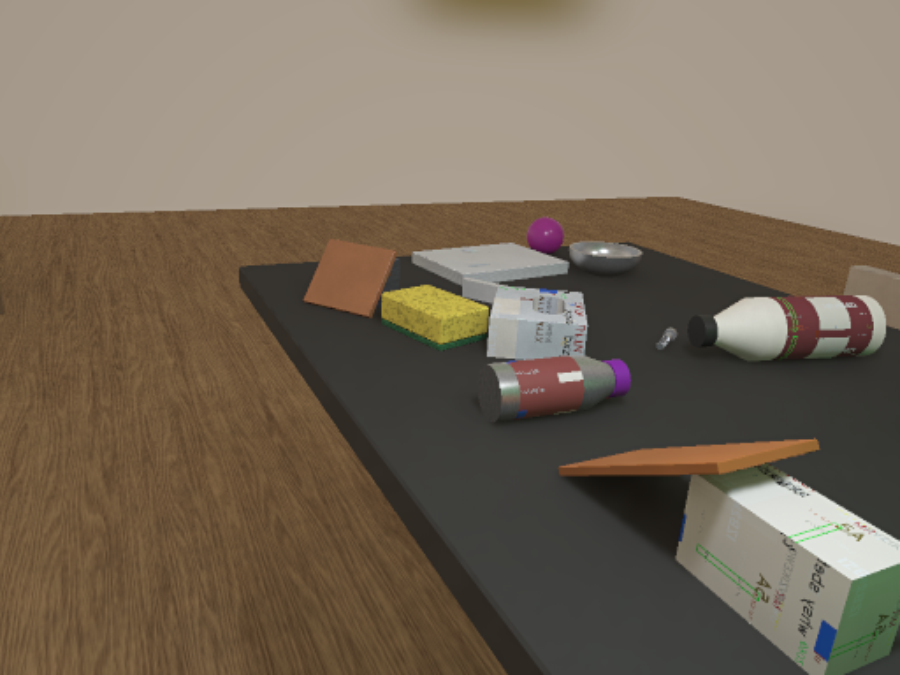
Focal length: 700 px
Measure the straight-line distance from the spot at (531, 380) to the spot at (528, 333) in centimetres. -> ~13 centimetres
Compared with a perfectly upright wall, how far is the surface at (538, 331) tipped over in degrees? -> ~1 degree
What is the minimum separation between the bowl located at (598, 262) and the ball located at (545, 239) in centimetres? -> ~5 centimetres
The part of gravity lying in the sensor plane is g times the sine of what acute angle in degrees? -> ~70 degrees
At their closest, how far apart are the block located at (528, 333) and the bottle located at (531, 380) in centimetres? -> ~7 centimetres
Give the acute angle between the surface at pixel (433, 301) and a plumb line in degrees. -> ~90 degrees
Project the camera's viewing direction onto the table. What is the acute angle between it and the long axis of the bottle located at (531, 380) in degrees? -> ~68 degrees
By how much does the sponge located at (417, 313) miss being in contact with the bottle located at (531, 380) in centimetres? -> ~12 centimetres
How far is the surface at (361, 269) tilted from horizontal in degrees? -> ~53 degrees
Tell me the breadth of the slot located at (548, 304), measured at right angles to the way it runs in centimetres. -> ~3 centimetres
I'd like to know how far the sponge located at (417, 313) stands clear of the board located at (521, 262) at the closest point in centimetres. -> ~13 centimetres
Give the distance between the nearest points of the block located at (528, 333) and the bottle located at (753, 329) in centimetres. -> ~10 centimetres
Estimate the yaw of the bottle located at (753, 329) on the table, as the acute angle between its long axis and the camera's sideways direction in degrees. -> ~13 degrees
